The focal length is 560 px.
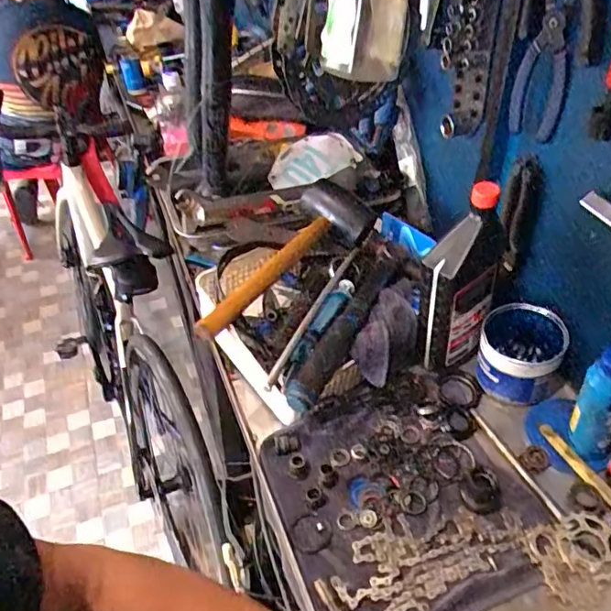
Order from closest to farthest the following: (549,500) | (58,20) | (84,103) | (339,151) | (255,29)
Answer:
(549,500) < (339,151) < (255,29) < (58,20) < (84,103)

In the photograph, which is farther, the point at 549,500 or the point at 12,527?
the point at 549,500

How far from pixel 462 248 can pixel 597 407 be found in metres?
0.23

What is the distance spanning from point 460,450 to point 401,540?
14.1cm

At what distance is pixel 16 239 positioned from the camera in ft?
7.72

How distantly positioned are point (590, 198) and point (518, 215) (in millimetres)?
134

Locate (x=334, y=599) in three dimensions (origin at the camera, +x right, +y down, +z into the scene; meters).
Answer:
(0.029, 0.285, 0.540)

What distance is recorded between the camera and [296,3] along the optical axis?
1.536 feet

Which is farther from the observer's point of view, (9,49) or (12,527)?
(9,49)

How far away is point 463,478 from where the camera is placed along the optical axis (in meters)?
0.64

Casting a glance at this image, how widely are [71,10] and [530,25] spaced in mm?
1686

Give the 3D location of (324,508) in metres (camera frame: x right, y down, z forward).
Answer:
(0.022, 0.225, 0.617)

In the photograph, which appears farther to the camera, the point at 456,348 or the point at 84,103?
the point at 84,103

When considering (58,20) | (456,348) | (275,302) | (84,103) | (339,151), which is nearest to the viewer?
(456,348)

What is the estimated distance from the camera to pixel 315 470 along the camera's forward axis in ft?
2.13

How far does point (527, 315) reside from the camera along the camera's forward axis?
713mm

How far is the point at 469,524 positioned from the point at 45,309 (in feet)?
6.26

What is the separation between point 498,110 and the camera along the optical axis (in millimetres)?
700

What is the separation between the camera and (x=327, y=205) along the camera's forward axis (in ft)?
2.77

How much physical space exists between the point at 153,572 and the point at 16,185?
7.661 ft

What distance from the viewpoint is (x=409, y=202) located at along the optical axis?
38.75 inches

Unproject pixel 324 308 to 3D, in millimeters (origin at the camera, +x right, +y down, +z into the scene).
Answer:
(25, 3, 705)

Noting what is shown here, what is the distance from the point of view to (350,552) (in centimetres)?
56.8
